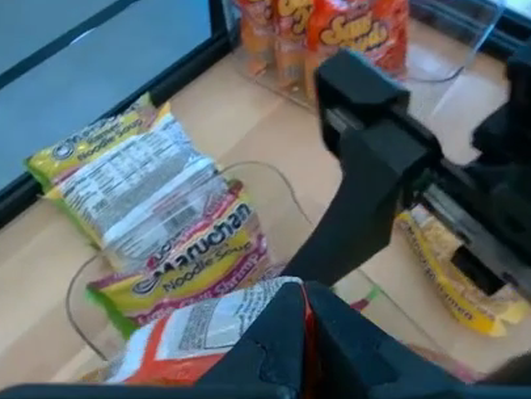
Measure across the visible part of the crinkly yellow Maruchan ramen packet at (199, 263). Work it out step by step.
Physical size ≈ 12.2 cm
Opposite edges: (116, 325), (257, 220)
Size in the image = √((257 - 116)² + (325 - 220)²) = 176 px
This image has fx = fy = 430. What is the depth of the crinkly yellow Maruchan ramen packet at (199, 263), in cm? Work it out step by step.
Distance from the camera = focal length × physical size / size in the image = 430 × 12.2 / 176 = 29.8 cm
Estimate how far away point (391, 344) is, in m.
0.071
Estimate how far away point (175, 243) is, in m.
0.288
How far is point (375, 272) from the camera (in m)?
0.388
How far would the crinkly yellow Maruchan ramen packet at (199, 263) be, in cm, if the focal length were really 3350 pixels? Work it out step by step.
Distance from the camera = focal length × physical size / size in the image = 3350 × 12.2 / 176 = 232.2 cm
